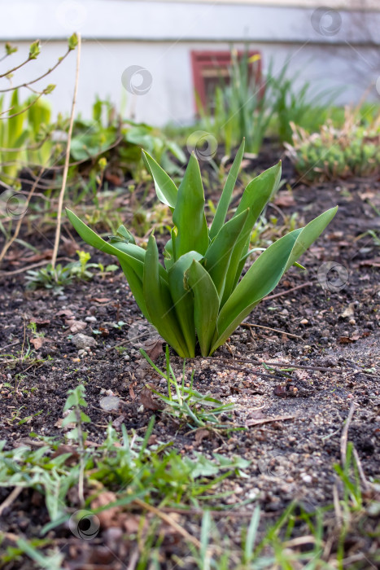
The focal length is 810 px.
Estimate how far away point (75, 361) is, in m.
0.851
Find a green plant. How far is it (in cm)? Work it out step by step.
Location: (204, 257)
Edge pixels: (138, 304), (336, 208)
Size in pixels = sqrt((336 - 138)^2 + (304 - 208)^2) = 220 px
Physical size: about 21.2 cm
Depth = focal length * physical size / size in pixels = 810 * 21.2 / 220 = 78.1 cm
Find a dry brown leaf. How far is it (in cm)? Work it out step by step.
Location: (108, 513)
Edge pixels: (102, 492), (111, 526)
Size in pixels = sqrt((111 - 102)^2 + (526 - 492)^2) = 35 px
Physical size: about 2.6 cm
Depth = focal length * physical size / size in pixels = 810 * 2.6 / 35 = 60.2 cm
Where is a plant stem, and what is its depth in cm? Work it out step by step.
Location: (66, 161)
Edge pixels: (53, 267), (79, 34)
Size in pixels = sqrt((79 - 53)^2 + (267 - 34)^2) = 234 px
Physical size: about 28.9 cm
Depth = focal length * physical size / size in pixels = 810 * 28.9 / 234 = 100.0 cm
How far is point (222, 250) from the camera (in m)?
0.751
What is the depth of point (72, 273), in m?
1.060
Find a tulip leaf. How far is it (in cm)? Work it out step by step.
Location: (266, 274)
Edge pixels: (211, 351), (333, 208)
Size in pixels = sqrt((333 - 211)^2 + (351 - 208)^2) = 188 px
Physical size: about 18.2 cm
Depth = focal length * physical size / size in pixels = 810 * 18.2 / 188 = 78.4 cm
